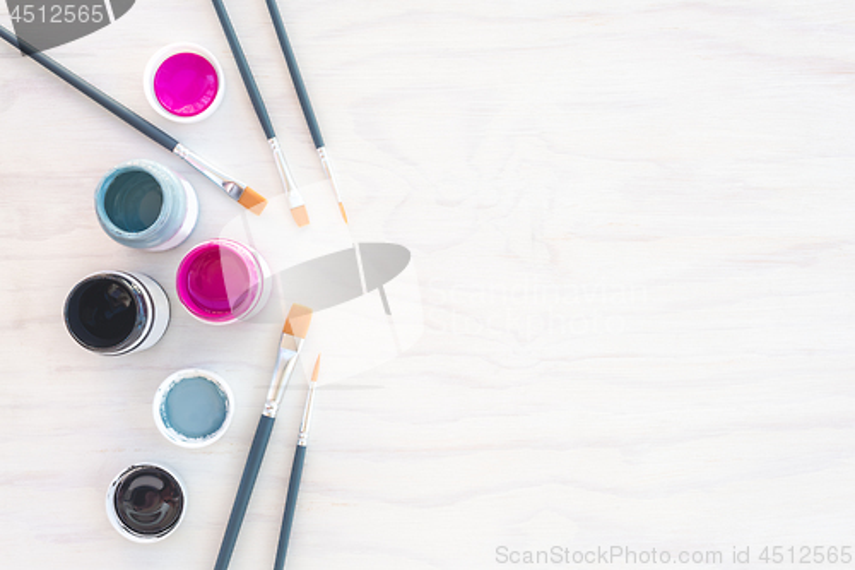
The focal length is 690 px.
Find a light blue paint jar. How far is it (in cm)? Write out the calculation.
Location: (146, 206)
Endpoints: (96, 189), (195, 223)
Size in the image = √((195 − 96)² + (223 − 189)²) = 105 px
Physical size ≈ 4.2 cm
Depth = focal length × physical size ÷ size in the image = 690 × 4.2 ÷ 105 = 27.6 cm
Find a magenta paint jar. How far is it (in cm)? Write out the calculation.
Location: (223, 281)
Endpoints: (176, 279), (271, 285)
Size in the image = √((271 − 176)² + (285 − 279)²) = 95 px
Physical size ≈ 3.8 cm
Depth = focal length × physical size ÷ size in the image = 690 × 3.8 ÷ 95 = 27.6 cm
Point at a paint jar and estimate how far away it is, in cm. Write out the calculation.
Location: (117, 312)
Endpoints: (65, 314), (168, 310)
Size in the image = √((168 − 65)² + (314 − 310)²) = 103 px
Physical size ≈ 4.1 cm
Depth = focal length × physical size ÷ size in the image = 690 × 4.1 ÷ 103 = 27.5 cm
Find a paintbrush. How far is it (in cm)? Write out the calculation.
Location: (296, 475)
Endpoints: (277, 569), (318, 355)
Size in the image = √((318 − 277)² + (569 − 355)²) = 218 px
Physical size ≈ 9.1 cm
Depth = focal length × physical size ÷ size in the image = 690 × 9.1 ÷ 218 = 28.8 cm
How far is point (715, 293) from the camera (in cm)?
30.5
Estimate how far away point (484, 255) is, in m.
0.30
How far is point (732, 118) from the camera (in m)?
0.30
